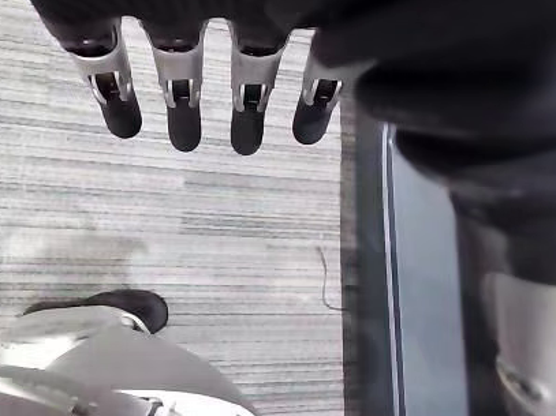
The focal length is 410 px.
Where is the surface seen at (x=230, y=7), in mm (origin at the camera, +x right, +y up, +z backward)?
(-9, 38, -82)

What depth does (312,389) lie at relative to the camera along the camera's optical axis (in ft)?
2.00

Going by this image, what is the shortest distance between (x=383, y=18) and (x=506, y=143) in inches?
1.01

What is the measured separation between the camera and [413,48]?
65mm

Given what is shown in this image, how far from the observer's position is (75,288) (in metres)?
0.53

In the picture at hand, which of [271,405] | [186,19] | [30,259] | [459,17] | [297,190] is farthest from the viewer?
[297,190]

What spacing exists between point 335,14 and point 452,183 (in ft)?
0.11

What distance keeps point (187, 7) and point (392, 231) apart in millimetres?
515

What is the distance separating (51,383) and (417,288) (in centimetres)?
49.9

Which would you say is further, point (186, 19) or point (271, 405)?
point (271, 405)

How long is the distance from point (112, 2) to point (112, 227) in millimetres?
516

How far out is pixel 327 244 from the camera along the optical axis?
2.174ft

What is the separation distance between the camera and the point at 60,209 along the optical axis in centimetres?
53.6

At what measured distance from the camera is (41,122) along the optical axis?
0.55 meters

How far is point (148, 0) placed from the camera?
0.264 feet

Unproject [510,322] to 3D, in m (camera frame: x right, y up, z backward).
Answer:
(0.046, -0.023, -0.088)

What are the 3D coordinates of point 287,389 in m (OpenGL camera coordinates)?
(0.015, -0.267, -0.598)

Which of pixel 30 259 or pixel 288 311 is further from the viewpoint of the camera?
pixel 288 311

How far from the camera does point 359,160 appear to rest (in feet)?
2.22

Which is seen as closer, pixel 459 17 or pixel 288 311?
pixel 459 17

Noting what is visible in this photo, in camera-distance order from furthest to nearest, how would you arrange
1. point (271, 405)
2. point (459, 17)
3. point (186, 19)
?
point (271, 405), point (186, 19), point (459, 17)

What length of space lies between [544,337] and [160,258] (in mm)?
531

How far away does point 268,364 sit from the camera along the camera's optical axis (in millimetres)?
595
